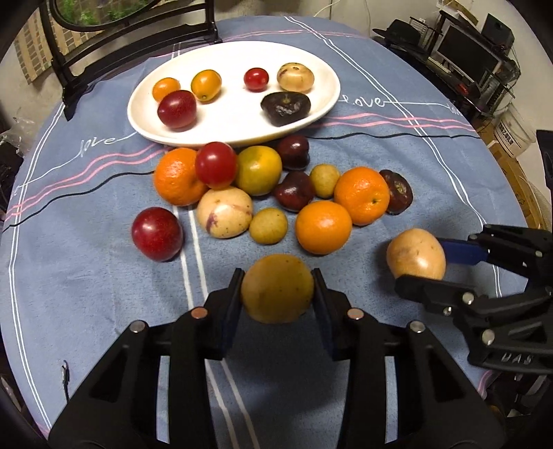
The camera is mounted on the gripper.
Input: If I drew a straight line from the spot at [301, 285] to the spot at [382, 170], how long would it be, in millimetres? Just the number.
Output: 137
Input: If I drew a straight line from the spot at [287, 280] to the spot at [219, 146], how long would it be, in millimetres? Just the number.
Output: 93
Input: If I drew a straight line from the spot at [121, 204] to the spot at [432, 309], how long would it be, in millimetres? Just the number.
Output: 247
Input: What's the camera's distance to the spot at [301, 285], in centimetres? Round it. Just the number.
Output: 10
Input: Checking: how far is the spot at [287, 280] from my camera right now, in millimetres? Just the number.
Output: 95
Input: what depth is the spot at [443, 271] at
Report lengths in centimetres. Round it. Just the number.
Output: 10
